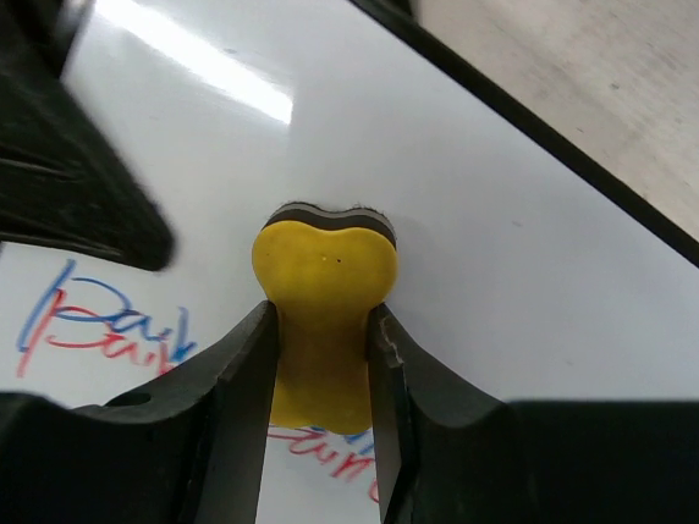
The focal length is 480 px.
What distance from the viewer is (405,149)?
0.135 meters

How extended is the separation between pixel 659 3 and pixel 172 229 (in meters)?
0.220

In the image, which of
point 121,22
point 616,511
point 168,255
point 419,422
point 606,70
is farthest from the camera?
point 606,70

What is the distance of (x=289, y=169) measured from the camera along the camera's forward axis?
0.138 metres

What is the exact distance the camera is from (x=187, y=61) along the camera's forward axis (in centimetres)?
12.7

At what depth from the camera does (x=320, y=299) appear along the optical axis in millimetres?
134

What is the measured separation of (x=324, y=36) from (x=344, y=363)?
0.091 m

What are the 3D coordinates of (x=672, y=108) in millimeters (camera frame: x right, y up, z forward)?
(138, 66, 203)

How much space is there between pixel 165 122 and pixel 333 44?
52 millimetres

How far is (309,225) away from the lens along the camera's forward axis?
0.414 ft

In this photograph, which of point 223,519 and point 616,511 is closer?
point 616,511

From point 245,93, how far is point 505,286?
0.096 metres

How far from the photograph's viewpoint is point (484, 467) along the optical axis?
39mm

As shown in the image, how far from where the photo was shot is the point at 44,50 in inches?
4.93

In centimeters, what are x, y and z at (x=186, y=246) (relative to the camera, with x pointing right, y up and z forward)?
(-5.1, 0.5, 14.9)

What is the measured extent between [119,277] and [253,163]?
0.060m

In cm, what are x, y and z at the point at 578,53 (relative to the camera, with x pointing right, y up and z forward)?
(10.5, 9.6, 21.8)

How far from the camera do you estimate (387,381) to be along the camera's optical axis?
8.7 cm

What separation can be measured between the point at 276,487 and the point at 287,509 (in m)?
0.013

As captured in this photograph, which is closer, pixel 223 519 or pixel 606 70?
pixel 223 519

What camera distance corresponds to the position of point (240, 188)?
0.142 m

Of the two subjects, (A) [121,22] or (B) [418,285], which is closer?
(A) [121,22]

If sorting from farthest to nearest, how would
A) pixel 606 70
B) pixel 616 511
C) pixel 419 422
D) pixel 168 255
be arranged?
pixel 606 70 → pixel 168 255 → pixel 419 422 → pixel 616 511
